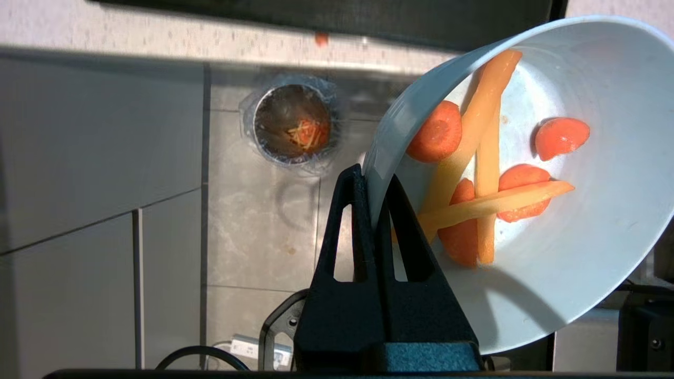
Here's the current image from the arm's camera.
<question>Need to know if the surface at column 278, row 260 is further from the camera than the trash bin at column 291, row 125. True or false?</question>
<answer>true</answer>
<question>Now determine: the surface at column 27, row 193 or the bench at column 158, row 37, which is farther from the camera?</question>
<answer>the surface at column 27, row 193</answer>
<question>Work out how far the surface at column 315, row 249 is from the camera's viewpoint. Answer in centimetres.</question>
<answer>116.6 centimetres</answer>
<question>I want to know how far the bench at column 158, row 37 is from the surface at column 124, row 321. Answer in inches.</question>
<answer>25.3 inches</answer>
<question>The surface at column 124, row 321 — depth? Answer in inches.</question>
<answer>27.5 inches</answer>
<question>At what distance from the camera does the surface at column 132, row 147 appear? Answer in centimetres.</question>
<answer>67.8 centimetres</answer>
